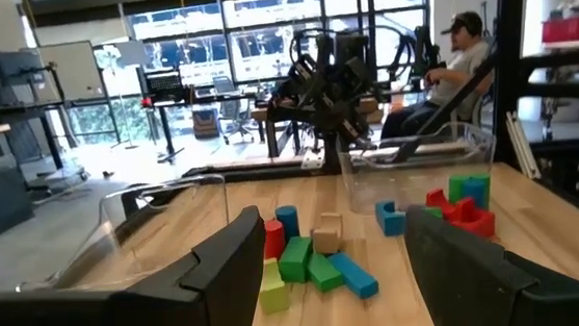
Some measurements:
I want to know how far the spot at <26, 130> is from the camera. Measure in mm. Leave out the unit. 3962
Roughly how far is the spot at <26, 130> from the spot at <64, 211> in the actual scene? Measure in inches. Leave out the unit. 55.7
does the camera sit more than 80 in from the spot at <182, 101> yes
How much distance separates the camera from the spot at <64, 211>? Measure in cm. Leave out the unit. 324.6
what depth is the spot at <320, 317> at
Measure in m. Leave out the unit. 0.348
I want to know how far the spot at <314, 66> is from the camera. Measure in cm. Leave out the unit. 62.6
